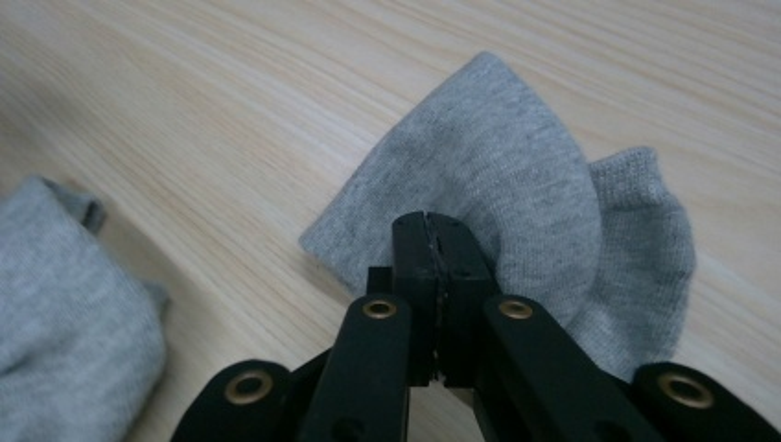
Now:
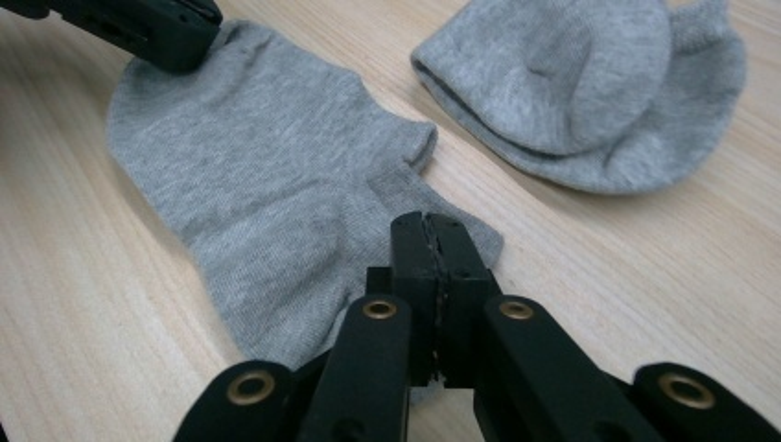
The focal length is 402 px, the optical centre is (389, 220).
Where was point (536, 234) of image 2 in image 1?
hidden
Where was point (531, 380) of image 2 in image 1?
on the gripper
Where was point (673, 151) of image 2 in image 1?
hidden
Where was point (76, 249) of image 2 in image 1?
out of view
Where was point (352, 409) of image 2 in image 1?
on the gripper
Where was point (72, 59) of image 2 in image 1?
out of view
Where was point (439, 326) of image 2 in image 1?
on the gripper
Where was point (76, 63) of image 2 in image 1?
out of view
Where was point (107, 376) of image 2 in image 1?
out of view
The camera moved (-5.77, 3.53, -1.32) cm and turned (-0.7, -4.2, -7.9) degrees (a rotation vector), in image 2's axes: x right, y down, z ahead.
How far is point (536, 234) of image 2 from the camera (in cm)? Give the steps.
Same point in image 1: hidden, so can't triangulate
Depth by eye ≈ 11.9 cm
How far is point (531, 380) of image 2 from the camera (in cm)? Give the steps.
Same point in image 1: it moves with the camera, so can't triangulate
Depth by eye ≈ 5.2 cm
